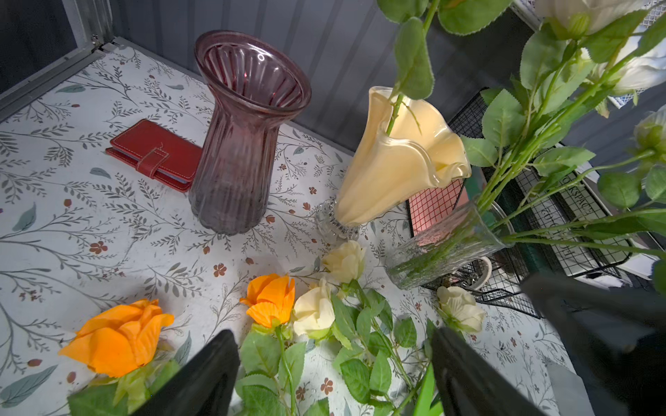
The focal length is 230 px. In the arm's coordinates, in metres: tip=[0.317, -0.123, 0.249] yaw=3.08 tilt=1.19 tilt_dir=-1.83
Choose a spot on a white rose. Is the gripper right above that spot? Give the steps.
White rose: at (343, 262)
Spot straight below the gripper: (242, 379)
Error right in the picture ≈ 0.107 m
Error up in the picture ≈ 0.134 m
Picture right, in the arm's axes = (cos(yaw), sin(yaw)) = (cos(3.08), sin(3.08)) = (-0.998, 0.062)
Picture up, in the arm's axes = (-sin(yaw), cos(yaw)) = (-0.062, -0.998)
Move = error right × picture right + error up × picture up = 0.107 × (-0.998, 0.062) + 0.134 × (-0.062, -0.998) = (-0.115, -0.127) m
Goal = tip + move = (0.317, -0.123) + (-0.115, -0.127) = (0.202, -0.250) m
Distance to move = √((-0.115)² + (-0.127)²) = 0.171 m
Lined up (within 0.02 m)? 0.171 ≥ 0.02, so no
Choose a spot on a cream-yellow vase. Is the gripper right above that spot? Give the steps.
Cream-yellow vase: at (415, 161)
Spot straight below the gripper: (242, 379)
Error right in the picture ≈ 0.102 m
Error up in the picture ≈ 0.167 m
Picture right, in the arm's axes = (cos(yaw), sin(yaw)) = (cos(3.08), sin(3.08)) = (-0.998, 0.062)
Picture up, in the arm's axes = (-sin(yaw), cos(yaw)) = (-0.062, -0.998)
Move = error right × picture right + error up × picture up = 0.102 × (-0.998, 0.062) + 0.167 × (-0.062, -0.998) = (-0.112, -0.160) m
Goal = tip + move = (0.317, -0.123) + (-0.112, -0.160) = (0.205, -0.283) m
Distance to move = √((-0.112)² + (-0.160)²) = 0.195 m
Lined up (within 0.02 m)? 0.195 ≥ 0.02, so no
